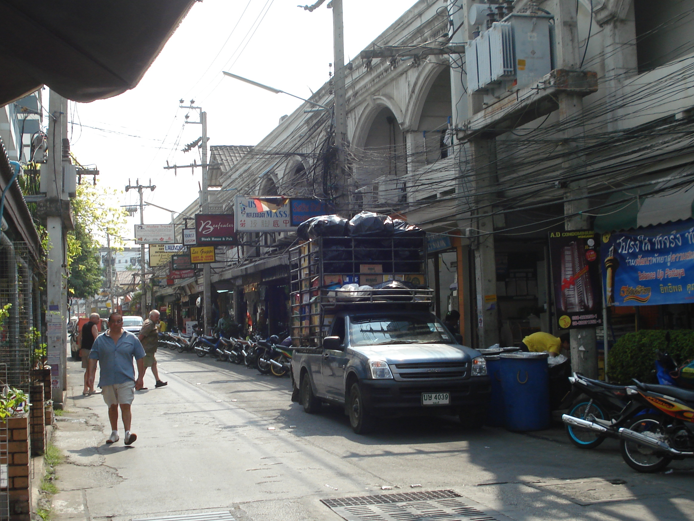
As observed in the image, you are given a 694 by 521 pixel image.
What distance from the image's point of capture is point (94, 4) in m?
2.29

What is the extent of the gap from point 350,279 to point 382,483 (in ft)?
19.9

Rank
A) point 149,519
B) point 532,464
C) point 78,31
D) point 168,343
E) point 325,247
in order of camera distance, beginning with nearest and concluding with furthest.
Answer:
point 78,31 → point 149,519 → point 532,464 → point 325,247 → point 168,343

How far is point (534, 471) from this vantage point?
784 cm

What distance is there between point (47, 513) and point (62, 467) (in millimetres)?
2215

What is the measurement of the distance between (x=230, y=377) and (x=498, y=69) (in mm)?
11228

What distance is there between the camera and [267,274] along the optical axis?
2868cm

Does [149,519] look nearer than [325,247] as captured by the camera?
Yes

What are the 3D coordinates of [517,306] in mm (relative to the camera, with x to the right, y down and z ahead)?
(4591, 1242, 20387)

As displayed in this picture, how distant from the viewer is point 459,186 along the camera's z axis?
1567 cm

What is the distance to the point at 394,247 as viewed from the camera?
13.5m

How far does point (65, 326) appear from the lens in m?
16.0

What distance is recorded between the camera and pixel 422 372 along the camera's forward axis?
1006 cm

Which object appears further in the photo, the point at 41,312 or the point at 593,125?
the point at 41,312

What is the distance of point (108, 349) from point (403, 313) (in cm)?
455

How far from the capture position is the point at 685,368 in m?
9.23

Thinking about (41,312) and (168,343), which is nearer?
(41,312)

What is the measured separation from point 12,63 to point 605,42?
12.9 meters

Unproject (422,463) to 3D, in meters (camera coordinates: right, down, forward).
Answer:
(0.85, 2.30, 8.40)

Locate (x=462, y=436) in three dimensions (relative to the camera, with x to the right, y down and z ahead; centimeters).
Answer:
(158, 242, 1028)

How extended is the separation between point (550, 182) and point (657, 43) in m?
3.74

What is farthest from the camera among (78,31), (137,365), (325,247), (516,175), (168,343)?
(168,343)

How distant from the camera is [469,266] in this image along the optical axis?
1809 centimetres
